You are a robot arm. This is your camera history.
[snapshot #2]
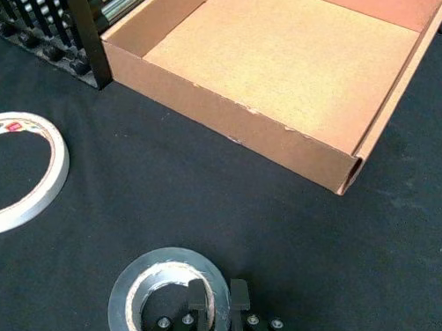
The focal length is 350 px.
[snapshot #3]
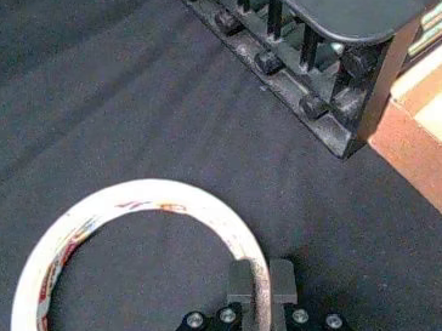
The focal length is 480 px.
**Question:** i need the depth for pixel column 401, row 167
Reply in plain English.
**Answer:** Seen from the camera, pixel column 401, row 167 lies at a depth of 0.201 m.

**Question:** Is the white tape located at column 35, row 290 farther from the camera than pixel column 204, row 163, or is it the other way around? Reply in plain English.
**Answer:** Of the white tape located at column 35, row 290 and pixel column 204, row 163, the one sitting further away is pixel column 204, row 163.

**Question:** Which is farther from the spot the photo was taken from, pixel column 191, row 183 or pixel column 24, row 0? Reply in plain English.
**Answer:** Measured from the camera, the farther of pixel column 191, row 183 and pixel column 24, row 0 is pixel column 24, row 0.

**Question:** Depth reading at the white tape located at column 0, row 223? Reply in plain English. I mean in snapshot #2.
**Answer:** The range from the camera to the white tape located at column 0, row 223 is 0.204 m.

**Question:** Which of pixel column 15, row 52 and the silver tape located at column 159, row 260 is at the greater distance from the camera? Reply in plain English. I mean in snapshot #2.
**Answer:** Comparing pixel column 15, row 52 with the silver tape located at column 159, row 260, the object at greater depth is pixel column 15, row 52.

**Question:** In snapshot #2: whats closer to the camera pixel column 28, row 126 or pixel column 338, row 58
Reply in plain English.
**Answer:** Weighing pixel column 28, row 126 against pixel column 338, row 58 for camera distance, the nearer is pixel column 28, row 126.

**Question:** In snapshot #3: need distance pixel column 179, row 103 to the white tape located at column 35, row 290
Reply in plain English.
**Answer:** The vector from pixel column 179, row 103 to the white tape located at column 35, row 290 has a length of 0.100 m.

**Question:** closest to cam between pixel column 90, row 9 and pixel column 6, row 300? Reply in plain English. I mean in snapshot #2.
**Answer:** Comparing how far pixel column 90, row 9 and pixel column 6, row 300 are from the camera, the nearer is pixel column 6, row 300.

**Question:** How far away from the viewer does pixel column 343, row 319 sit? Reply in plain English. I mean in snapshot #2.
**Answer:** The distance between the lens and pixel column 343, row 319 is 0.181 m.

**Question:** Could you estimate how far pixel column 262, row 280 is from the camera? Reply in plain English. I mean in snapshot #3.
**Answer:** The z-distance from the camera to pixel column 262, row 280 is 0.183 m.

